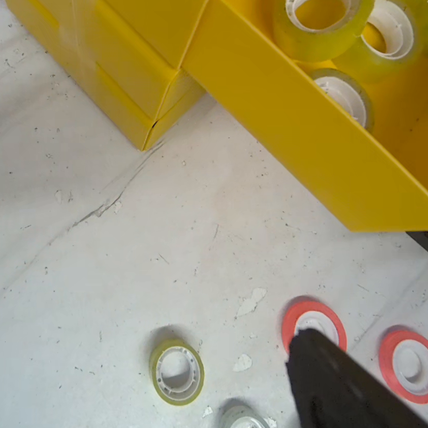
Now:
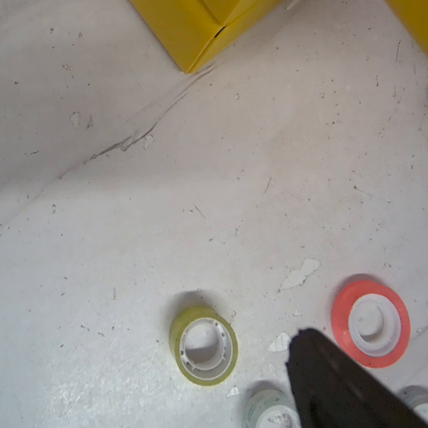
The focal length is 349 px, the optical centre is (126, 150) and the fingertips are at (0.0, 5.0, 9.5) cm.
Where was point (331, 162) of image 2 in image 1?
[265, 207]
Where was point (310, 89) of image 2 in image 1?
[241, 150]
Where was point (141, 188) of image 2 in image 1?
[115, 245]
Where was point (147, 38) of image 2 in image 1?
[110, 127]
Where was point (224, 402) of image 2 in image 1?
[200, 422]
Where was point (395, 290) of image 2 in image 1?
[330, 306]
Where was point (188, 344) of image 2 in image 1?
[165, 373]
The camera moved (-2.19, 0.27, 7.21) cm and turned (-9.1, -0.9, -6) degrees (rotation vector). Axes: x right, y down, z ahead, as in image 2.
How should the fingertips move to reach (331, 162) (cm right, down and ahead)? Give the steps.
Match in image 1: (265, 207)
Lens distortion: small
Without the rotation = (265, 207) rotated by (9.1, 0.9, 6) degrees = (265, 166)
Disparity in x = 265 − 331 = -66 px
Pixels from centre = 265 − 126 = 139 px
Depth = (focal length × move right − pixels from centre × move ahead) / disparity = (349 × (-2.19) − 139 × 7.21) / (-66) = (-764.31 − 1002.19) / (-66) = -1766.5 / (-66) = 26.8 cm
Right of the camera = (x − centre x) × depth / focal length = (331 − 126) × 26.8 / 349 = 15.7 cm
Down from the camera = (y − centre y) × depth / focal length = (162 − 150) × 26.8 / 349 = 0.9 cm
From the fingertips = (right, down, depth) − fingertips = (15.7, 0.9, 26.8) − (0.0, 5.0, 9.5) = (15.7, -4.1, 17.3) cm
Between the fingers? no
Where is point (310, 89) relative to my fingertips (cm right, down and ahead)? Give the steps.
Match in image 1: (241, 150)
Lens distortion: small
Without the rotation = (241, 150) rotated by (9.1, 0.9, 6) degrees = (251, 107)
Disparity in x = 251 − 310 = -59 px
Pixels from centre = 251 − 126 = 125 px
Depth = (focal length × move right − pixels from centre × move ahead) / disparity = (349 × (-2.19) − 125 × 7.21) / (-59) = (-764.31 − 901.25) / (-59) = -1665.56 / (-59) = 28.2 cm
Right of the camera ≈ 14.9 cm
Down from the camera ≈ -4.7 cm
From the fingertips = (right, down, depth) − fingertips = (14.9, -4.7, 28.2) − (0.0, 5.0, 9.5) = (14.9, -9.7, 18.7) cm
Between the fingers? no
